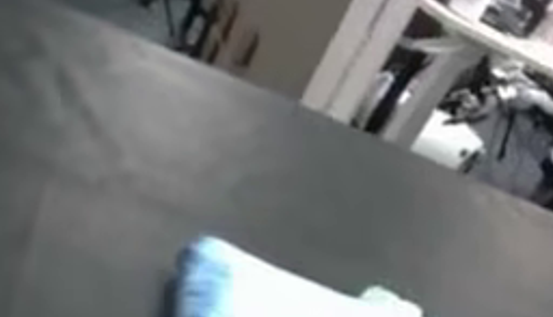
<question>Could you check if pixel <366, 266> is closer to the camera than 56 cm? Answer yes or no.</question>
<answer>yes</answer>
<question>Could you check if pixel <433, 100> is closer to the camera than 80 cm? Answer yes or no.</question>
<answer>no</answer>
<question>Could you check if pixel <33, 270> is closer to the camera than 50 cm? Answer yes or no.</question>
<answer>yes</answer>
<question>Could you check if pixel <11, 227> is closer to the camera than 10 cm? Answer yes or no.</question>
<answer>no</answer>
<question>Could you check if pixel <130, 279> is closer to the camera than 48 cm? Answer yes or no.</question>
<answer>yes</answer>
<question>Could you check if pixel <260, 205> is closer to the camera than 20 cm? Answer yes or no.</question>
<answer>no</answer>
